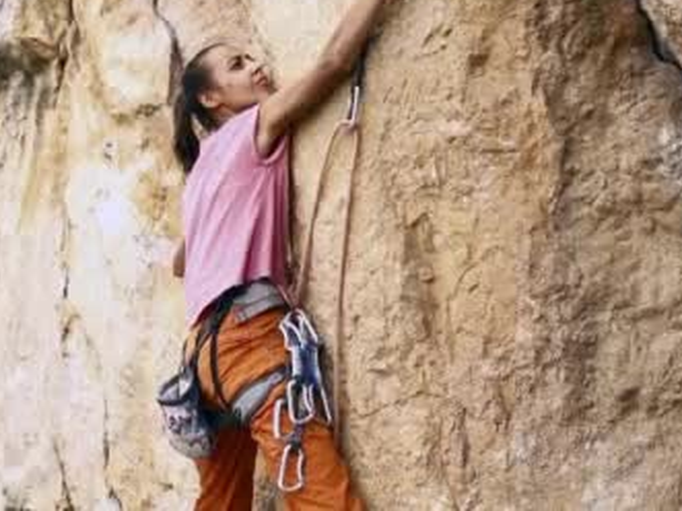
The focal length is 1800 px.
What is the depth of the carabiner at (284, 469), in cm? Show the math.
Opposite edges: (290, 444), (290, 492)
Real span ≈ 11.6 cm
Span in the image = 492 - 444 = 48 px
Distance from the camera = focal length × real span / span in the image = 1800 × 11.6 / 48 = 435.0 cm
